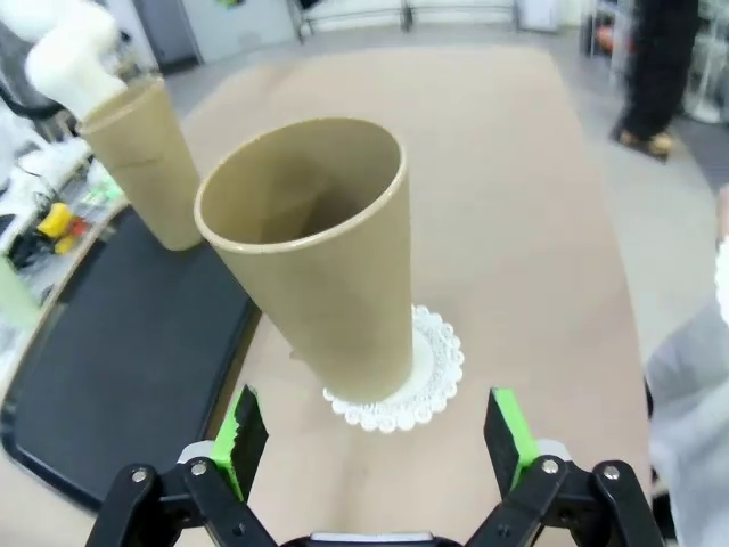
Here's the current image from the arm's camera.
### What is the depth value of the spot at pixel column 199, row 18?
3269 millimetres.

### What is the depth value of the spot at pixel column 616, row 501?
74 millimetres.

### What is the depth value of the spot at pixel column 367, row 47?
3001 millimetres.

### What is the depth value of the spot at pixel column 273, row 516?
219 millimetres.

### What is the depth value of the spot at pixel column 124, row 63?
2408 millimetres.

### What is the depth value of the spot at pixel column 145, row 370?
297 millimetres.

